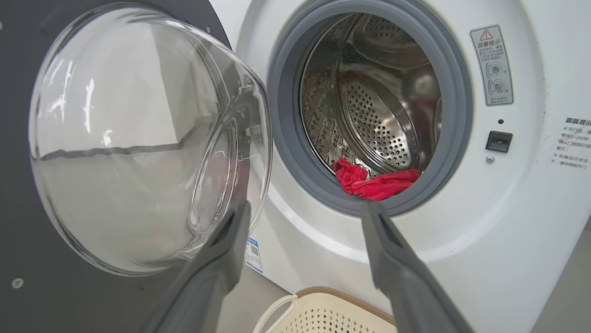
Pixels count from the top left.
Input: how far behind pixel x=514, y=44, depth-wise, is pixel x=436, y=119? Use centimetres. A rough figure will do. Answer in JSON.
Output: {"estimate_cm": 39}
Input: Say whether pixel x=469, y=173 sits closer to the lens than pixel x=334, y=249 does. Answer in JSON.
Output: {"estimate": true}
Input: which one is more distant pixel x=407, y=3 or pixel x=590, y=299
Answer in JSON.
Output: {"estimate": "pixel x=590, y=299"}
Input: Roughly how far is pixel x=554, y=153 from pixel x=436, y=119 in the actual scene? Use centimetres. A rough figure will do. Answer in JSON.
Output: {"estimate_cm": 42}
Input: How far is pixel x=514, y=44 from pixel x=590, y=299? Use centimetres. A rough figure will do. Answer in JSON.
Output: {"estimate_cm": 76}
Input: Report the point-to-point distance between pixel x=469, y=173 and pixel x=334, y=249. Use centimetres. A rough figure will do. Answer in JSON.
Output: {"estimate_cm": 27}
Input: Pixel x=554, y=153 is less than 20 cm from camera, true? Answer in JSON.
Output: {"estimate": false}
